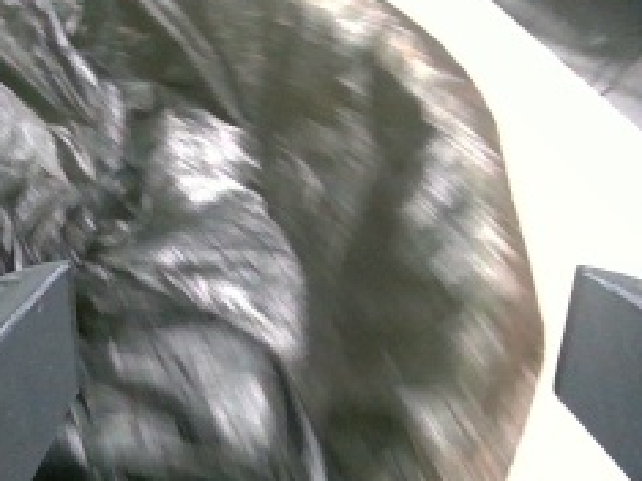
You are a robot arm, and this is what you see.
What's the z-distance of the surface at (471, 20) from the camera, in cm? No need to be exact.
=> The surface at (471, 20) sits about 55 cm away.
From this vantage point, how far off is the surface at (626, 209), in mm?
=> Around 447 mm.
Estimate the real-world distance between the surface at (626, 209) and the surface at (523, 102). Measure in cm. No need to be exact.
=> Close to 12 cm.
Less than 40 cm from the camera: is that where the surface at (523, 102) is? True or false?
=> False
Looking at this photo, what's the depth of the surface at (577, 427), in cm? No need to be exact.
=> The depth is 35 cm.
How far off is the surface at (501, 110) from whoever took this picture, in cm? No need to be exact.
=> The depth is 49 cm.
